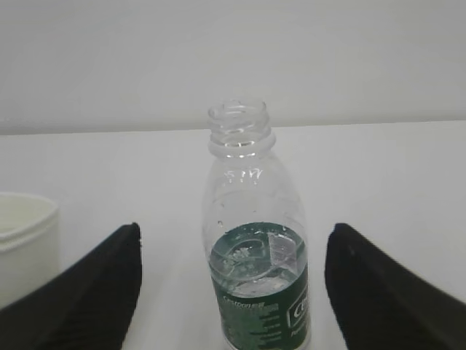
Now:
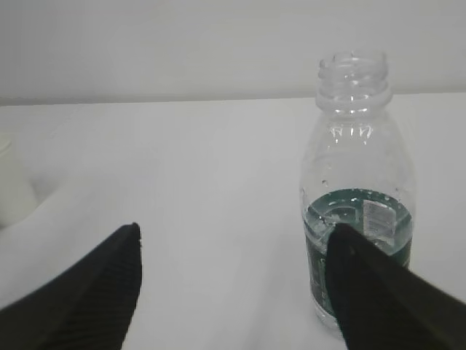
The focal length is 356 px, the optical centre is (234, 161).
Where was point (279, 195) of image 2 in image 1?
[196, 229]
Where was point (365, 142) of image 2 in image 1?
[255, 182]
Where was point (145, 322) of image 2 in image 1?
out of view
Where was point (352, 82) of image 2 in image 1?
[239, 130]
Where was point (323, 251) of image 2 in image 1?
[229, 290]
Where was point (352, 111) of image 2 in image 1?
[241, 156]
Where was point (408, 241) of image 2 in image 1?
[305, 268]
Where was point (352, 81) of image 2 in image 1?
[238, 129]
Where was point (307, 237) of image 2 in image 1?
[213, 276]
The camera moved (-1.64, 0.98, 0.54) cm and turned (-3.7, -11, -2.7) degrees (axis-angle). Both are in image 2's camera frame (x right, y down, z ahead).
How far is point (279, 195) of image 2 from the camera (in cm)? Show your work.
Same point in image 1: (196, 229)
Lens distortion: small
Corrected for the turn = (196, 229) rotated by (3.7, 11, 2.7) degrees = (262, 205)
Disparity in x = 262 - 279 = -17 px
Pixels from centre = 262 - 234 = 28 px
Depth = (focal length * move right - pixels from centre * move ahead) / disparity = (356 * (-1.64) - 28 * 0.54) / (-17) = (-583.84 - 15.12) / (-17) = -598.96 / (-17) = 35.2 cm
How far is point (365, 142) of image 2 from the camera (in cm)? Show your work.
Same point in image 1: (255, 182)
Lens distortion: small
Corrected for the turn = (255, 182) rotated by (3.7, 11, 2.7) degrees = (325, 162)
Disparity in x = 325 - 365 = -40 px
Pixels from centre = 325 - 234 = 91 px
Depth = (focal length * move right - pixels from centre * move ahead) / disparity = (356 * (-1.64) - 91 * 0.54) / (-40) = (-583.84 - 49.14) / (-40) = -632.98 / (-40) = 15.8 cm
